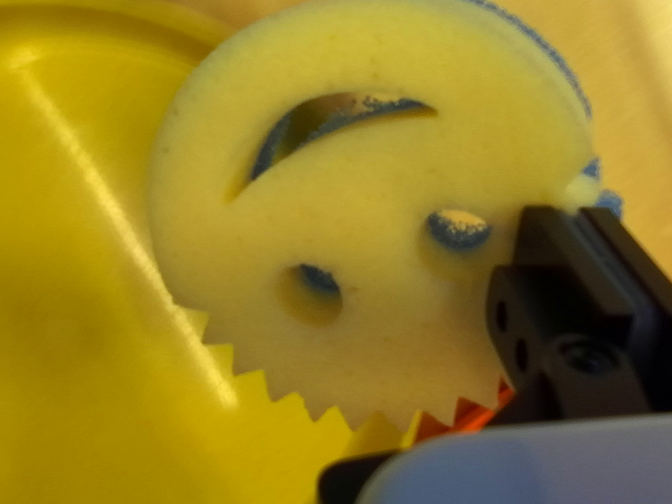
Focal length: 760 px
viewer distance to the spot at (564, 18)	255 millimetres
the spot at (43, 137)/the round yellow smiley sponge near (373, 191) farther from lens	the spot at (43, 137)
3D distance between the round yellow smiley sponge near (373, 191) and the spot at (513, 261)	32 millimetres
